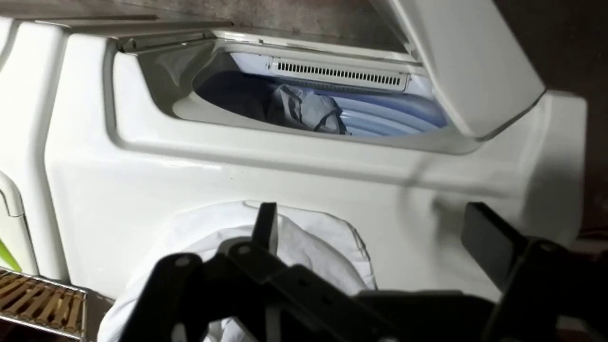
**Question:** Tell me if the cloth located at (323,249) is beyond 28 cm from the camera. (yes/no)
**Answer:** Yes

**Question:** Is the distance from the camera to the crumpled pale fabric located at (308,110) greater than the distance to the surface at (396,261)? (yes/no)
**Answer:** Yes

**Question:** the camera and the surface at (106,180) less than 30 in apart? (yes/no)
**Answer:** Yes

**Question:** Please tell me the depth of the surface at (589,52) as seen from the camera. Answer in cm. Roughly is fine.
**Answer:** About 121 cm

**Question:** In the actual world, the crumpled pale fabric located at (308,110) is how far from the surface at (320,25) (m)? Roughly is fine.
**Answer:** About 0.43 m

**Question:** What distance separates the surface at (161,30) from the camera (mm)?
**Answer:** About 652 mm

